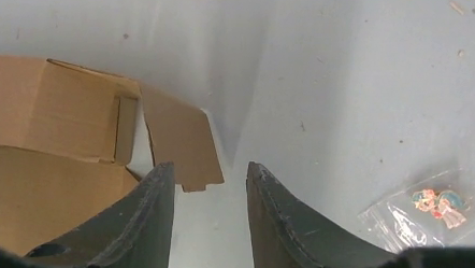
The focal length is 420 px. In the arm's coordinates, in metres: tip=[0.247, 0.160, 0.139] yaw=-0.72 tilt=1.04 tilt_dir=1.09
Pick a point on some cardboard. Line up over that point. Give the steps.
Cardboard: pixel (16, 199)
Where the gripper would land: (284, 165)
Gap right in the picture ≈ -0.216 m
Gap up in the picture ≈ -0.026 m
Picture right, in the arm's axes = (cos(yaw), sin(yaw)) = (cos(-0.72), sin(-0.72)) = (0.752, -0.659)
Picture up, in the arm's axes = (-sin(yaw), cos(yaw)) = (0.659, 0.752)
Move = gap right × picture right + gap up × picture up = -0.216 × (0.752, -0.659) + (-0.026) × (0.659, 0.752) = (-0.180, 0.123) m
Target = tip + move = (0.247, 0.160) + (-0.180, 0.123) = (0.067, 0.283) m
Distance to move = √((-0.180)² + 0.123²) = 0.218 m
Already lined up (within 0.02 m)? 0.218 ≥ 0.02, so no
